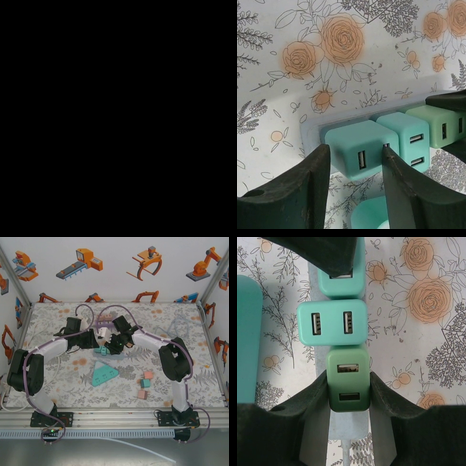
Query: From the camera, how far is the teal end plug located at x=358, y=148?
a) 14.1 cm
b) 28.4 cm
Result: a
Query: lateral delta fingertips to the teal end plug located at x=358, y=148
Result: 0.2 cm to the right
